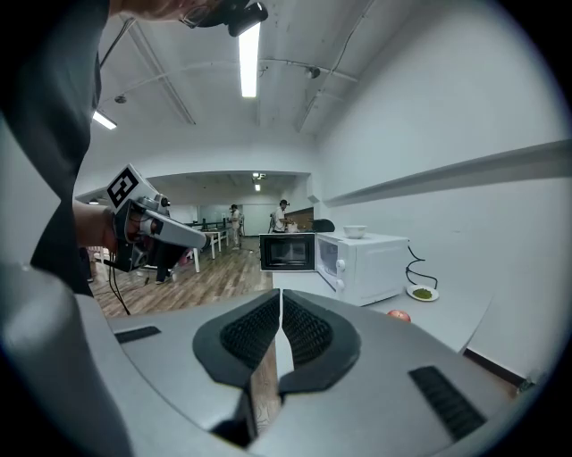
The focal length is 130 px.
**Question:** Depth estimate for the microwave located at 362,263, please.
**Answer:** 0.41 m

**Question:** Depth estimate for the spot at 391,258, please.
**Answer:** 0.42 m

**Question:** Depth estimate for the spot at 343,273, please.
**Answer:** 0.43 m

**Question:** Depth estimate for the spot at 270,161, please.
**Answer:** 2.77 m

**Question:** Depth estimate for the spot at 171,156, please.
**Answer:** 2.39 m

